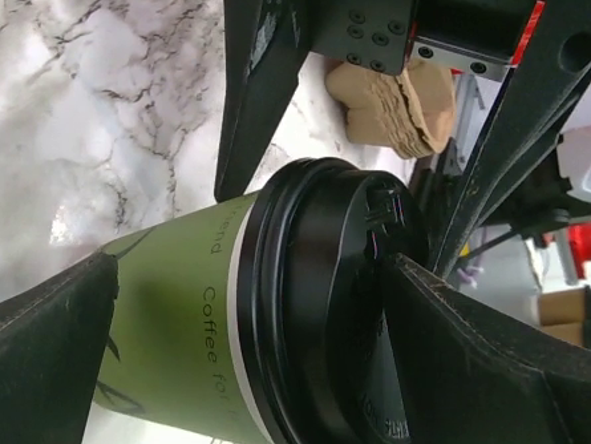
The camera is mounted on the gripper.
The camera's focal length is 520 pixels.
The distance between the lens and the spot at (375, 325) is 13.4 centimeters.
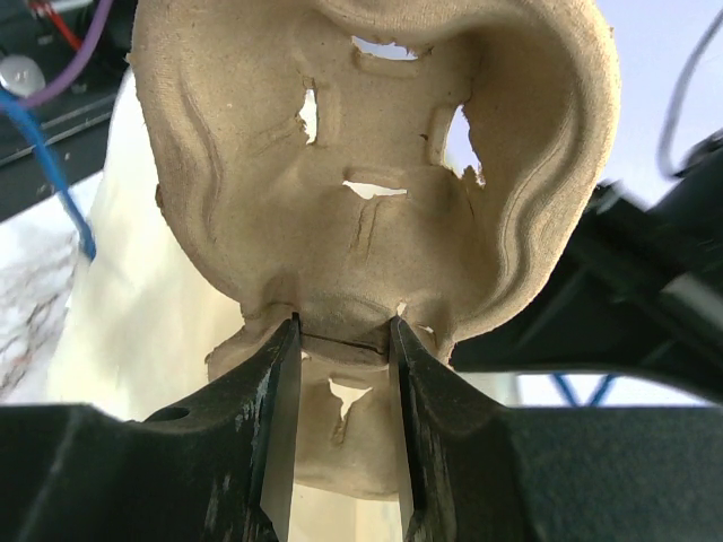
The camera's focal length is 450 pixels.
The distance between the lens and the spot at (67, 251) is 36.3 centimeters.
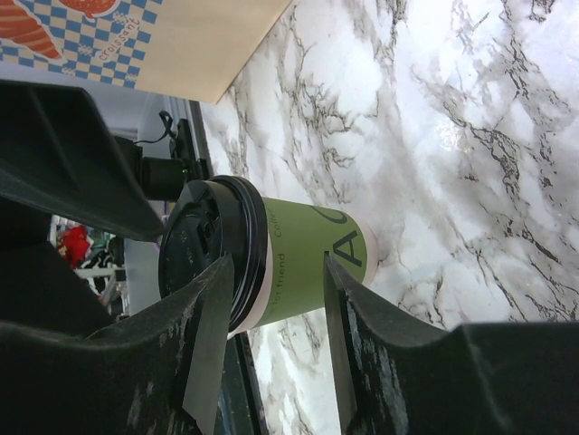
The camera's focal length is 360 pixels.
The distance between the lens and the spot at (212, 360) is 11.2 centimeters.
